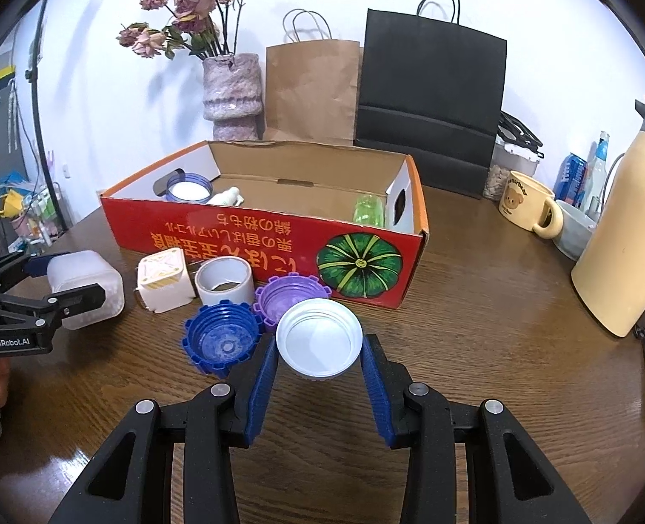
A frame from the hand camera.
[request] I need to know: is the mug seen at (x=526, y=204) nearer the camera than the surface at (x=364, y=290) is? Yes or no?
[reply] No
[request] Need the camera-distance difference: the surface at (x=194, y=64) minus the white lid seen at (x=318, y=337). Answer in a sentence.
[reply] It's 36.7 centimeters farther away.
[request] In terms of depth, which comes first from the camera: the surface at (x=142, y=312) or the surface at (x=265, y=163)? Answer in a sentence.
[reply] The surface at (x=142, y=312) is closest.
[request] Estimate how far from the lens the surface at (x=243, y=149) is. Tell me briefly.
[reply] 37.5 centimeters, roughly.
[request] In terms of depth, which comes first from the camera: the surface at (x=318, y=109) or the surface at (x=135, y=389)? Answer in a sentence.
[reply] That's the surface at (x=135, y=389).
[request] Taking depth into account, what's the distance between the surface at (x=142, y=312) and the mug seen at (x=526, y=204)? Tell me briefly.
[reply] Around 52.2 centimeters, point to point.
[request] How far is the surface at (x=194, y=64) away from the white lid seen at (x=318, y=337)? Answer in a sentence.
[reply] They're about 75.3 centimeters apart.
